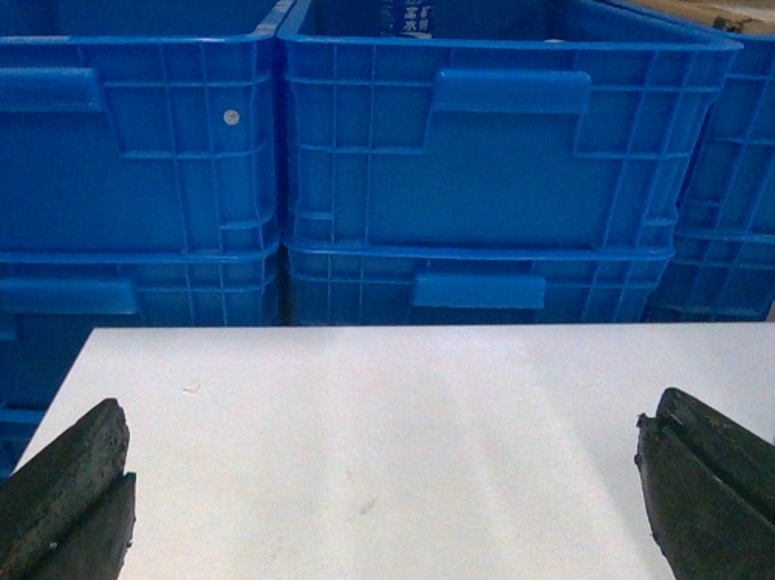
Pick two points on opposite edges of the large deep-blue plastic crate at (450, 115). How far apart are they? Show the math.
Actual size ≈ 30.3 cm
Opposite edges: (286, 114), (702, 118)
Apparent size = √((702 − 286)² + (118 − 114)²) = 416 px
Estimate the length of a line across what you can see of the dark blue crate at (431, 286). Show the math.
Actual size ≈ 30.3 cm
Opposite edges: (290, 284), (652, 290)
Apparent size = √((652 − 290)² + (290 − 284)²) = 362 px
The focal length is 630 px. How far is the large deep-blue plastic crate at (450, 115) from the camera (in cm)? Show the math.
Depth = focal length × actual size / apparent size = 630 × 30.3 / 416 = 45.9 cm
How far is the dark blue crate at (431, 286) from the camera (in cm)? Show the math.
Depth = focal length × actual size / apparent size = 630 × 30.3 / 362 = 52.7 cm
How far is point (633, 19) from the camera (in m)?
0.56
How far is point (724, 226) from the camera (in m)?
0.53
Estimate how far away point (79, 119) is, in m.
0.42
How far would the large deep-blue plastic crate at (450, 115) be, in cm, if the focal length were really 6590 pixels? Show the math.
Depth = focal length × actual size / apparent size = 6590 × 30.3 / 416 = 480.0 cm
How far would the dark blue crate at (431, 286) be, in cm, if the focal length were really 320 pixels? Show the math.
Depth = focal length × actual size / apparent size = 320 × 30.3 / 362 = 26.8 cm
